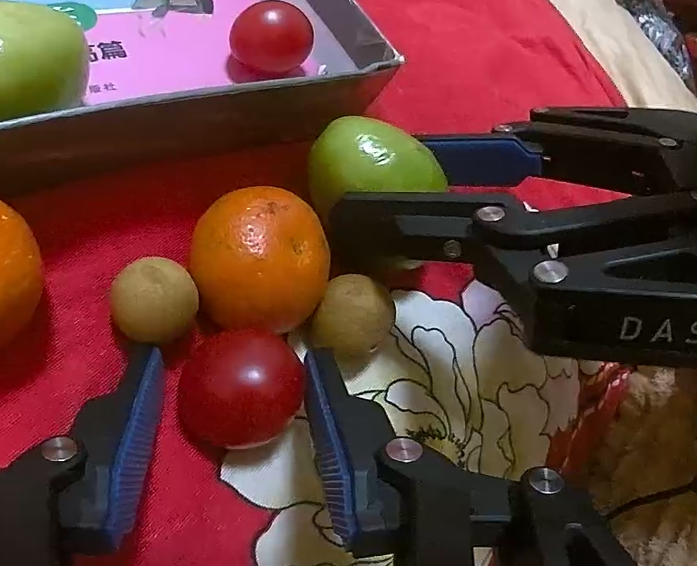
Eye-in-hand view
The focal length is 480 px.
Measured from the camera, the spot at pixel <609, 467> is 0.22 meters away.
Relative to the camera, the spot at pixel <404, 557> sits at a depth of 0.06 meters.
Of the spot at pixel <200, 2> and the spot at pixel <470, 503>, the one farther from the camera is the spot at pixel <200, 2>.
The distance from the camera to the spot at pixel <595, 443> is 0.21 meters.
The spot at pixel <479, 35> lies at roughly 0.27 meters from the camera.
